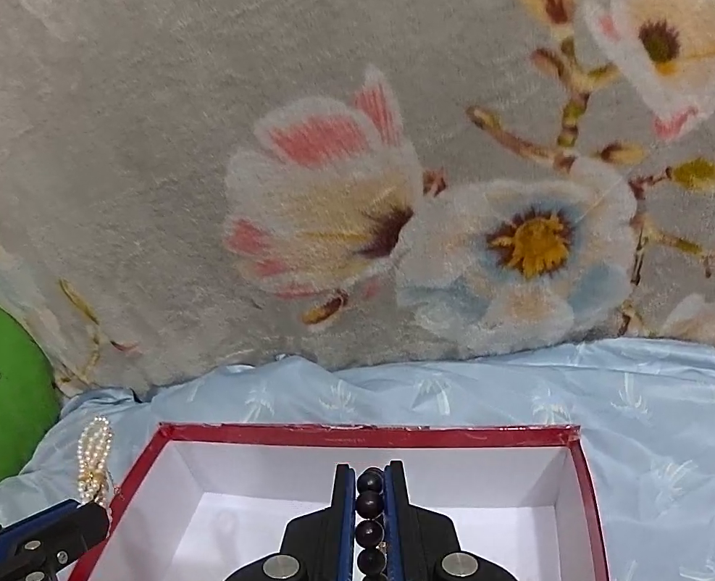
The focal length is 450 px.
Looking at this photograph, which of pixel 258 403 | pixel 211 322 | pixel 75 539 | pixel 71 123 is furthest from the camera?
pixel 211 322

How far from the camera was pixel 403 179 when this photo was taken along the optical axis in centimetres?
33.2

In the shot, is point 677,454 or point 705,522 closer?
point 705,522

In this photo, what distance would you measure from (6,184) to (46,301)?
0.535 feet

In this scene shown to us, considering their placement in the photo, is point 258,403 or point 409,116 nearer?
point 409,116

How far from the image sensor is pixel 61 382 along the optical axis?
22.03 inches

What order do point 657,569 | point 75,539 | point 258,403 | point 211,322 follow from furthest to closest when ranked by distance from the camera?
point 211,322, point 258,403, point 657,569, point 75,539

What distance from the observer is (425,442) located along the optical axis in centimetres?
29.1

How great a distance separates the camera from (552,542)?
271 millimetres

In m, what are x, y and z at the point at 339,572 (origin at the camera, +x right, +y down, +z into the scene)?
(-0.004, 0.053, 0.072)

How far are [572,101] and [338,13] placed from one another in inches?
6.52

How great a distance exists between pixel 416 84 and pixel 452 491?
0.29m

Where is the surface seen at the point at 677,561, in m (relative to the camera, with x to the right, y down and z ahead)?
(0.243, 0.190, 0.226)

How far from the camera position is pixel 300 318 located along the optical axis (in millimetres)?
436

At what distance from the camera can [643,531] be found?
0.26 metres

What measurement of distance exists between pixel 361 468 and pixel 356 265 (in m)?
0.17

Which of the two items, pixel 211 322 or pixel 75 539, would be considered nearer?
pixel 75 539

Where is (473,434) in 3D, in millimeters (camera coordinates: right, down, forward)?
(77, 94, 280)

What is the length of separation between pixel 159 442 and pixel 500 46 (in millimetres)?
393

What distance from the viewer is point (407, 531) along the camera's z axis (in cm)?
8.4

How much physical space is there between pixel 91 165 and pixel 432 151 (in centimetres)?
29.1

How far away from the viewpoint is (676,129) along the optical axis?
0.853 ft

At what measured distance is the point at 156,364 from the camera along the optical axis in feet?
1.65
